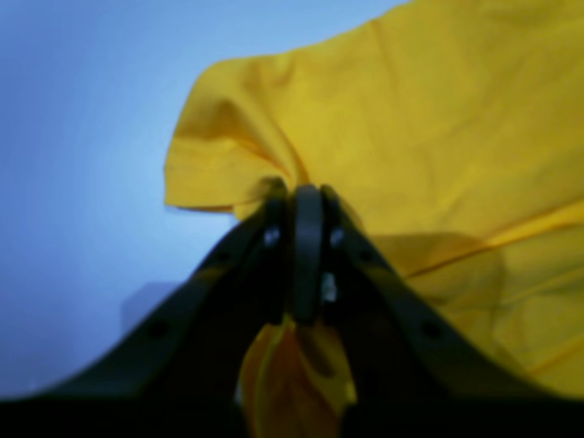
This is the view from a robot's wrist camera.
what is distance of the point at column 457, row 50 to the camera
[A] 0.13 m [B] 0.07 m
A
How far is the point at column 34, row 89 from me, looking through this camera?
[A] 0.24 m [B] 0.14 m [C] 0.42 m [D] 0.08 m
B
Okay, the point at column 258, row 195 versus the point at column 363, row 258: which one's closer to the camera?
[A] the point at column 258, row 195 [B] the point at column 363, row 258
B
